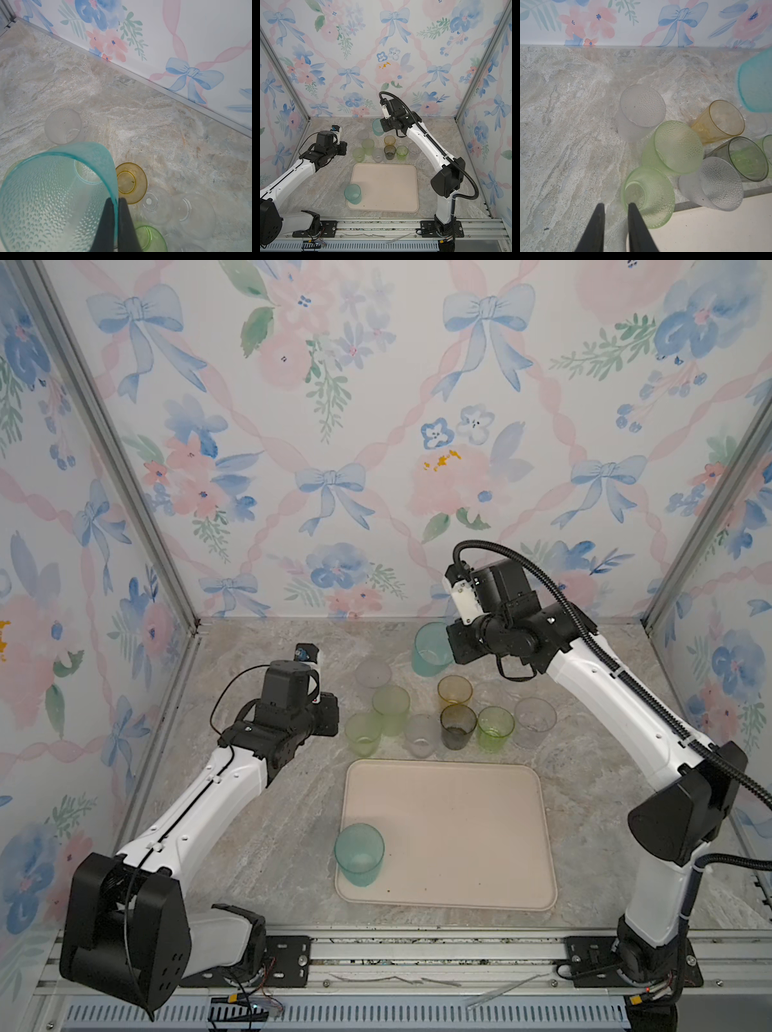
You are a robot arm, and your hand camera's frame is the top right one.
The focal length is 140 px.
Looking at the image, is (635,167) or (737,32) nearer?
(635,167)

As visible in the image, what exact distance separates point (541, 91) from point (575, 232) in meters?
0.277

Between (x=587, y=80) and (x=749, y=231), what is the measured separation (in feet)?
1.471

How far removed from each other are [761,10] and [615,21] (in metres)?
0.461

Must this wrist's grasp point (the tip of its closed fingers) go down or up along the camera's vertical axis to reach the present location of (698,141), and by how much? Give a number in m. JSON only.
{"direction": "up", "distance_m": 0.030}

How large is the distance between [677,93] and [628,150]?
0.212 metres

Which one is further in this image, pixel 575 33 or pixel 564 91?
pixel 575 33

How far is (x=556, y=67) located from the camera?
12.63 inches

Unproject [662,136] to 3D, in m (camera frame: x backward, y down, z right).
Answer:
(-0.223, 0.015, 0.022)

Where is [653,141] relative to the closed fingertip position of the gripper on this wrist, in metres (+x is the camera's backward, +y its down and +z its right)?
(-0.118, -0.031, 0.028)

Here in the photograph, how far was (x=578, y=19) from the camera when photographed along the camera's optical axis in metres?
0.344

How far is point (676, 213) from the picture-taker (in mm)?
266

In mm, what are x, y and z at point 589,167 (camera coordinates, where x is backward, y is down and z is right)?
(-255, 75, -109)

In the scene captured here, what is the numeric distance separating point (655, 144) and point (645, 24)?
37.0 cm

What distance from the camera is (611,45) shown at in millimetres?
425

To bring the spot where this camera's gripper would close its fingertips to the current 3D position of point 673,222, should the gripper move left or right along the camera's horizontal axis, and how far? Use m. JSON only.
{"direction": "right", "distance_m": 0.067}

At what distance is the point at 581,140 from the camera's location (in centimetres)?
27.0

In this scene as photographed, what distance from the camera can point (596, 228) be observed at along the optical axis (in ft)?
0.215

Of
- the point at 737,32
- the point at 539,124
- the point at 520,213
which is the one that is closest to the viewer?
the point at 520,213

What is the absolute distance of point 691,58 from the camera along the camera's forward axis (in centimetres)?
49.4

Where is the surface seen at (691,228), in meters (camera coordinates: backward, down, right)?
(-0.273, 0.173, 0.078)

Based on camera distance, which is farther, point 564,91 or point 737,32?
point 737,32

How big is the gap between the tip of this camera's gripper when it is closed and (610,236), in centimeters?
18.2

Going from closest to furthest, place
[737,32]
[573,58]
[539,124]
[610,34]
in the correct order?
[539,124] → [573,58] → [610,34] → [737,32]

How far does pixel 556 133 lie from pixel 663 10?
413 millimetres

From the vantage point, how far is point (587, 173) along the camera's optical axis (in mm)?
250

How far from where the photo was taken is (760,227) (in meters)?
0.322
